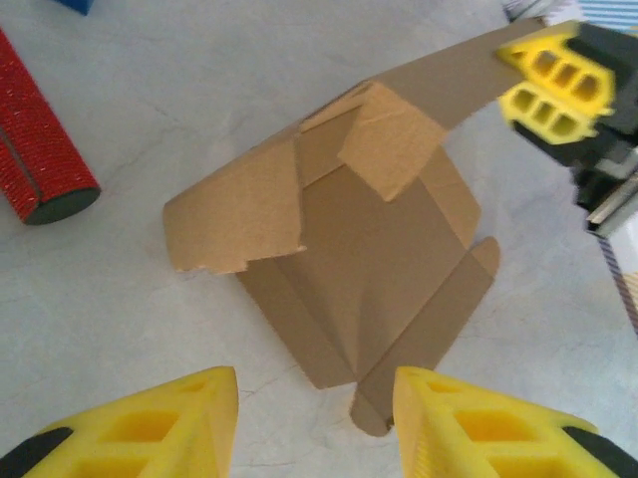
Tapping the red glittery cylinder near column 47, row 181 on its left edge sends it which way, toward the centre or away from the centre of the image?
Toward the centre.

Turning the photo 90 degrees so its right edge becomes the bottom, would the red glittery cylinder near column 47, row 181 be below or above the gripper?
Above.

